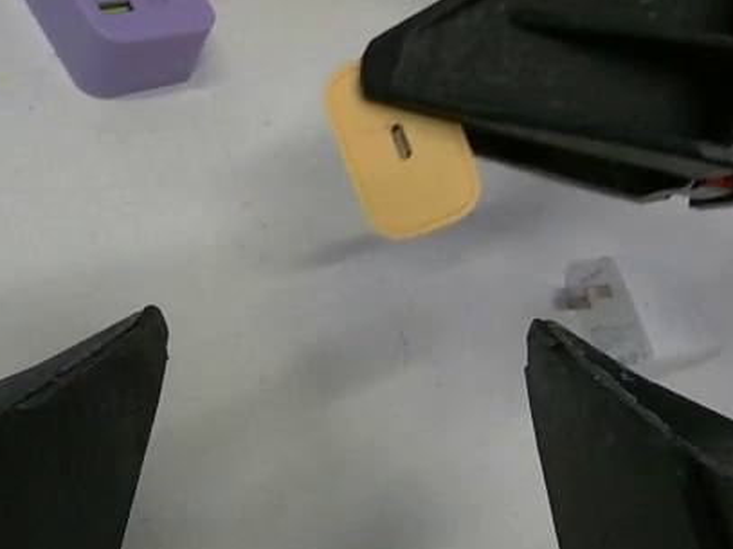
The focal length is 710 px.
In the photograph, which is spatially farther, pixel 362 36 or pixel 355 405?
pixel 362 36

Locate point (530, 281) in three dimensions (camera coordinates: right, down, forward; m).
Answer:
(0.076, 0.003, 0.326)

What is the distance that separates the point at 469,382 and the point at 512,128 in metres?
0.16

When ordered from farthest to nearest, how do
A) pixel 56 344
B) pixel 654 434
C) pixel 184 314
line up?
pixel 184 314
pixel 56 344
pixel 654 434

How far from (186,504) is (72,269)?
81mm

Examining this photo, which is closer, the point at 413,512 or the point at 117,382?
the point at 117,382

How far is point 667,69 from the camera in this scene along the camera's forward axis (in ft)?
0.46

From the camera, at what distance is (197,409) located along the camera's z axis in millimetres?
223

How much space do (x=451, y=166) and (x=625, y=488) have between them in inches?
3.24

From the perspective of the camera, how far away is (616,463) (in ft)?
0.31

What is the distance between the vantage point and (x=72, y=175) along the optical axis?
0.773 ft

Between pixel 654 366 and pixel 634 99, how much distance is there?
0.19 m

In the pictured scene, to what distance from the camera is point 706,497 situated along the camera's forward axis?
70mm

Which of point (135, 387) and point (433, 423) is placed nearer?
point (135, 387)

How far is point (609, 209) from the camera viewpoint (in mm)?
383

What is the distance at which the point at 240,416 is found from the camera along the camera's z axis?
0.752ft

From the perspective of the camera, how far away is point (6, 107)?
234 mm

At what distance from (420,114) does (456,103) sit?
1.1 cm

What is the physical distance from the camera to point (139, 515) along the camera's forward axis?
20.2 centimetres

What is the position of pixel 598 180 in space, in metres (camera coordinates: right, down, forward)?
(0.065, -0.026, 0.196)

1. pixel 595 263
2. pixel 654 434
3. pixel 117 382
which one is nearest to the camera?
pixel 654 434

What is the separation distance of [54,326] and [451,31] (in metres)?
0.15

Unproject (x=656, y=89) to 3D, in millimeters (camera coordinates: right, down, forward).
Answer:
(58, -37, 140)
